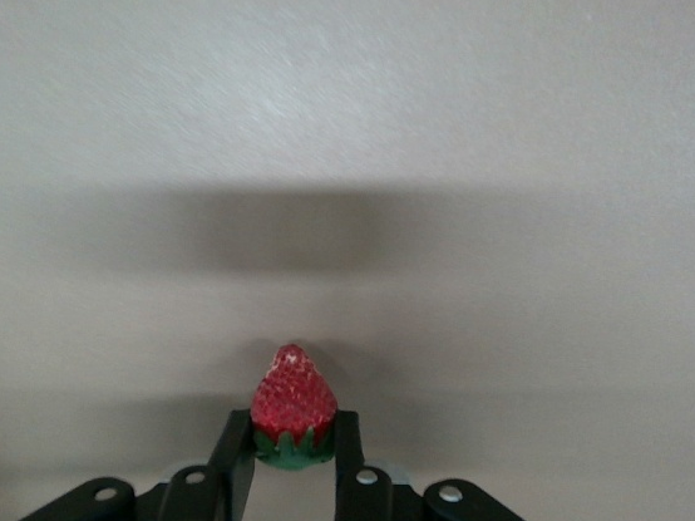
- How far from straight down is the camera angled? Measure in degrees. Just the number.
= 12
